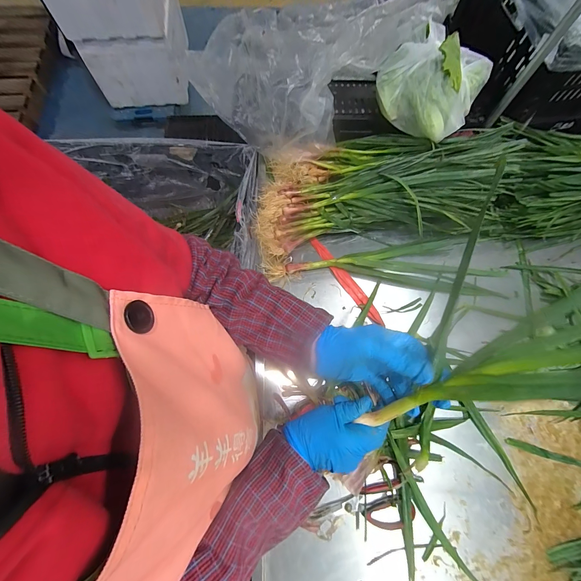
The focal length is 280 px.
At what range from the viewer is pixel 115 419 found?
7.54 inches

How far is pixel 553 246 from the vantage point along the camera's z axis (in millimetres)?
661

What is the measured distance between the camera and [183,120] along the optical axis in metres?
1.37

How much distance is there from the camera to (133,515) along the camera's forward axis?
151 mm

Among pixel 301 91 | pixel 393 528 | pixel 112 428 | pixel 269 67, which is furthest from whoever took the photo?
pixel 269 67

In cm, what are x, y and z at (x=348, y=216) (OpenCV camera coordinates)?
(13.1, -16.5, 62.1)

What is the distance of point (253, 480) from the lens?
12.12 inches

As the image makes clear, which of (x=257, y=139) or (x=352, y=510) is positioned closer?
(x=352, y=510)

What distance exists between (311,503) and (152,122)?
2186 millimetres

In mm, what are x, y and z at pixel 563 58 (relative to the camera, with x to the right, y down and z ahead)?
(551, -466, 555)

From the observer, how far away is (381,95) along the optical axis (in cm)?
60.6

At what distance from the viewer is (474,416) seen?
1.747 feet

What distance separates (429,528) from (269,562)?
28.9 cm

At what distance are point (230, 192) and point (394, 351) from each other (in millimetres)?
713

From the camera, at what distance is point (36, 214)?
162 mm

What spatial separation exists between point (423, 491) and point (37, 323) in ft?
2.07

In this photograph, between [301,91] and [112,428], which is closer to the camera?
[112,428]

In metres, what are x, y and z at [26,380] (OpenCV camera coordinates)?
(-0.131, 0.045, 0.140)

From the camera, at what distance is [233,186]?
0.83m

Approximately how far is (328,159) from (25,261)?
0.68 metres

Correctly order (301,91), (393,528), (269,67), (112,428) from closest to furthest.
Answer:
(112,428) < (393,528) < (301,91) < (269,67)

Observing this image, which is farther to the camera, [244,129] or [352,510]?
[244,129]

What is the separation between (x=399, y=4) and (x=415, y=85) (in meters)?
0.33
